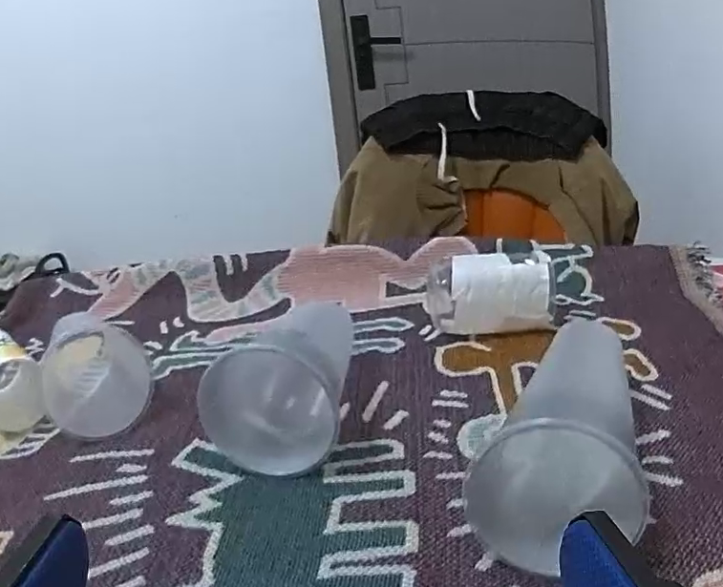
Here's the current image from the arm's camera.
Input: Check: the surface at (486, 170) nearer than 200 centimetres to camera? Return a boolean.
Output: True
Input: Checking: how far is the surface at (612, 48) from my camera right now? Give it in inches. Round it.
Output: 64 inches.
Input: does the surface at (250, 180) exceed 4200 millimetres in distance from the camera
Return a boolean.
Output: False
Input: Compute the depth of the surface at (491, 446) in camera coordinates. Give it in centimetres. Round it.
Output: 25 centimetres.
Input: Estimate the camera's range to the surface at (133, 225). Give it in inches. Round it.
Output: 77 inches.
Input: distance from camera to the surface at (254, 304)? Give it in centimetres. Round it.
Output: 61 centimetres.
